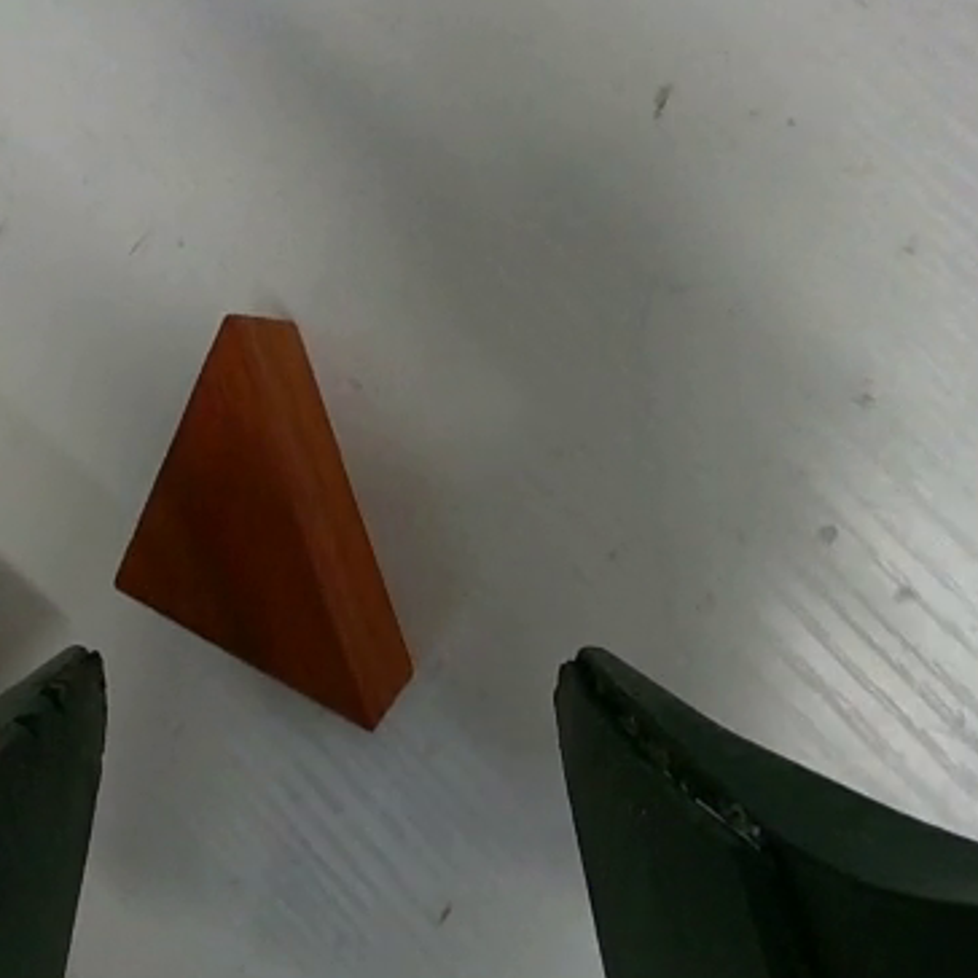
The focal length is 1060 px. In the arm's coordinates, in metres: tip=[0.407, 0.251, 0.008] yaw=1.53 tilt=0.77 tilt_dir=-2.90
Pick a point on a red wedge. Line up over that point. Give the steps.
Red wedge: at (267, 527)
Going straight down, the gripper lands at: (329, 675)
Gap right in the picture ≈ -0.007 m
Gap up in the picture ≈ 0.021 m
Picture right, in the arm's axes = (cos(yaw), sin(yaw)) = (cos(1.53), sin(1.53)) = (0.041, 0.999)
Picture up, in the arm's axes = (-sin(yaw), cos(yaw)) = (-0.999, 0.041)
Move = gap right × picture right + gap up × picture up = -0.007 × (0.041, 0.999) + 0.021 × (-0.999, 0.041) = (-0.021, -0.006) m
Goal = tip + move = (0.407, 0.251) + (-0.021, -0.006) = (0.386, 0.245) m
Length of the move = √((-0.021)² + (-0.006)²) = 0.022 m
Already lined up (within 0.02 m)? 0.022 ≥ 0.02, so no
